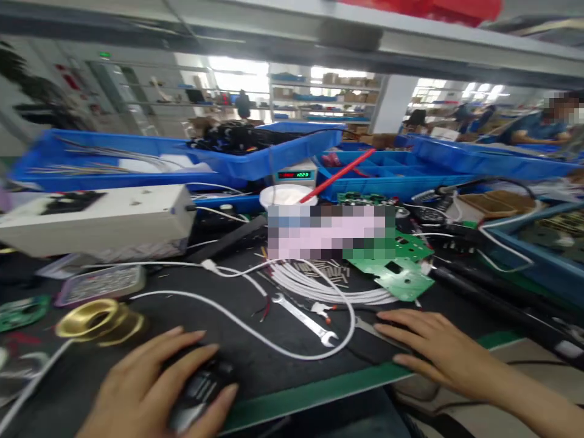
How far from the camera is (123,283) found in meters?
0.34

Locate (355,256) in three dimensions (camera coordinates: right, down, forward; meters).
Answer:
(0.121, 0.094, 0.347)

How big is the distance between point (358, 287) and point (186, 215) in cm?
34.7

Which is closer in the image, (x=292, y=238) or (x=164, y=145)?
(x=292, y=238)

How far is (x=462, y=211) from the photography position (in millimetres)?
475

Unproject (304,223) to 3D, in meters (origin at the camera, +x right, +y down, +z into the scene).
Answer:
(0.037, 0.018, 0.537)

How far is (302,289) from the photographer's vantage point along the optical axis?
0.32 m

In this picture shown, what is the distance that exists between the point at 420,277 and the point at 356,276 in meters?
0.11

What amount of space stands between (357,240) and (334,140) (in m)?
0.44

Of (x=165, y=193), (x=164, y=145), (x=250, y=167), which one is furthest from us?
(x=164, y=145)

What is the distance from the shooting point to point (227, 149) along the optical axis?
0.52 metres

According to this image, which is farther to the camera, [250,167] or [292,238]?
[250,167]

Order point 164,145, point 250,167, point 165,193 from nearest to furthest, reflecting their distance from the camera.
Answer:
1. point 165,193
2. point 250,167
3. point 164,145

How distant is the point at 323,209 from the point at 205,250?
0.32 m

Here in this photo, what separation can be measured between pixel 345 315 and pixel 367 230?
0.18m

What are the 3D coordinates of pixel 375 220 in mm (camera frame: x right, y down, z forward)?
(158, 5, 345)

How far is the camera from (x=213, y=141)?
1.633 feet

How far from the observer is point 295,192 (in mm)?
486

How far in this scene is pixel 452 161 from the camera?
547 millimetres

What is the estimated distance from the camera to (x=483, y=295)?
28.6 centimetres

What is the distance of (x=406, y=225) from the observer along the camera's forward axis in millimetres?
491

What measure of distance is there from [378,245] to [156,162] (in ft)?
2.29
